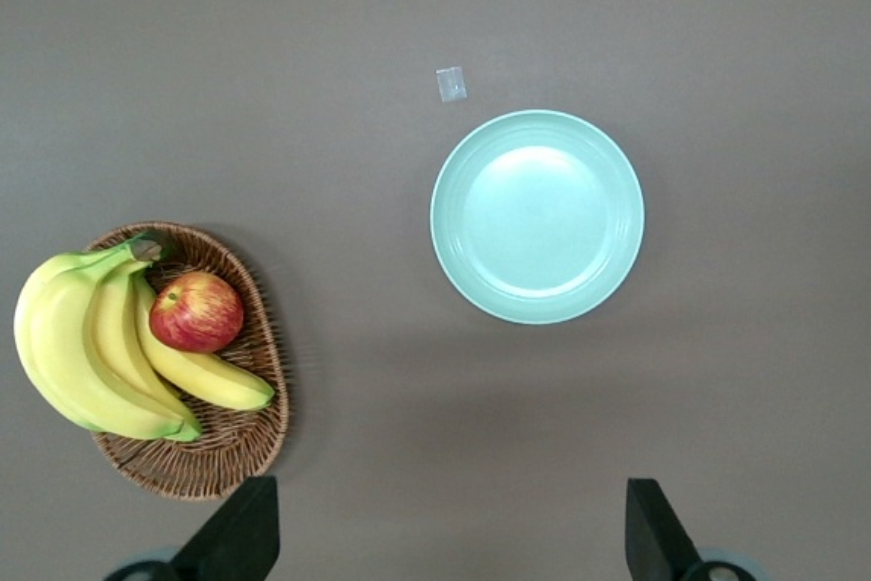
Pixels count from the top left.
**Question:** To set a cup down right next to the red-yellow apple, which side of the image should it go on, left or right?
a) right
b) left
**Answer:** b

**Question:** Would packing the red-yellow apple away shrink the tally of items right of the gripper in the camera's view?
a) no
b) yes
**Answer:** a

